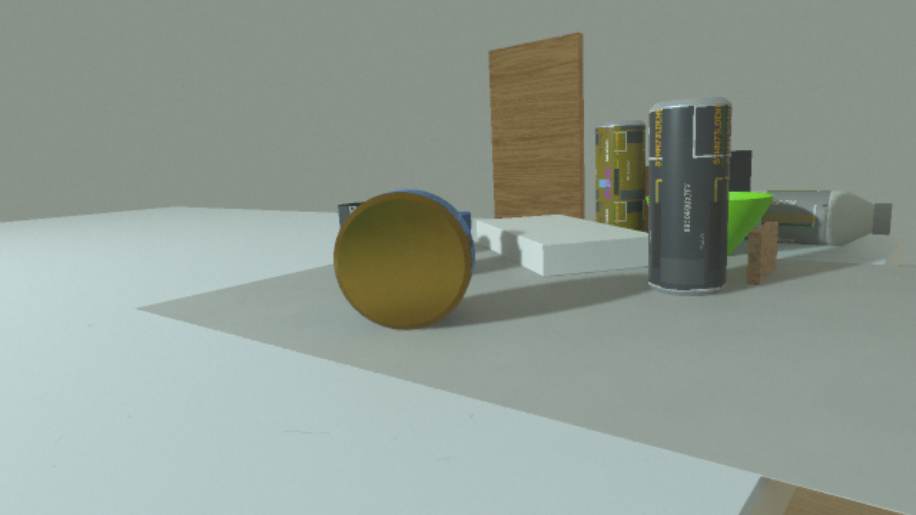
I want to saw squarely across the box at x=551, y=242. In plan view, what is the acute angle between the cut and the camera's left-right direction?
approx. 12°
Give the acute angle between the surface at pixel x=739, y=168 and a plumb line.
approx. 0°
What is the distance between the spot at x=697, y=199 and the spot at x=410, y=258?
approx. 7.8 in
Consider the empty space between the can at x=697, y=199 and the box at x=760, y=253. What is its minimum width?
approx. 0.9 in
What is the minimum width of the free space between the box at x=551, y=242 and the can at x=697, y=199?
approx. 2.2 in
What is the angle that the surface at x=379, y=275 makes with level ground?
approx. 90°
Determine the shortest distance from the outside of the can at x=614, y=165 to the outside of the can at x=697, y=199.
approx. 6.7 in
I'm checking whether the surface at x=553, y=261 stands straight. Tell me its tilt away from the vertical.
approx. 0°
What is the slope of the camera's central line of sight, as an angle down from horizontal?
approx. 10°
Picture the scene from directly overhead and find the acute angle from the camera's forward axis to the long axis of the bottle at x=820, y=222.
approx. 51°
